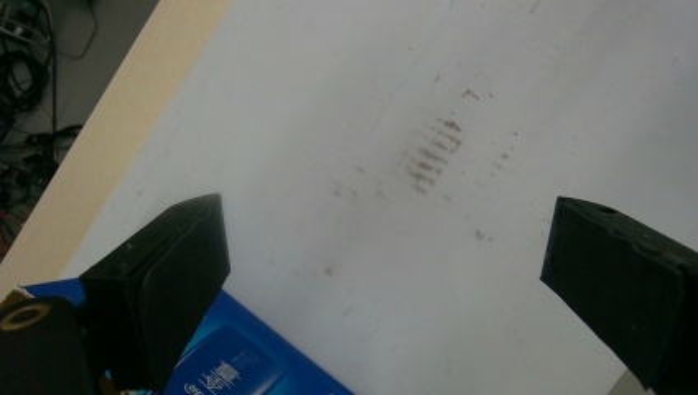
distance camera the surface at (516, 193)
around 32.0 cm

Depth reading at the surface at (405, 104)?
around 33.9 cm

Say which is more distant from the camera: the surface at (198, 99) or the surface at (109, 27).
the surface at (109, 27)

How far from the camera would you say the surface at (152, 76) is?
around 40.0 cm

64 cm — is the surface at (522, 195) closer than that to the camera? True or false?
true

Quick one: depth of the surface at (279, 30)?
around 36.2 cm

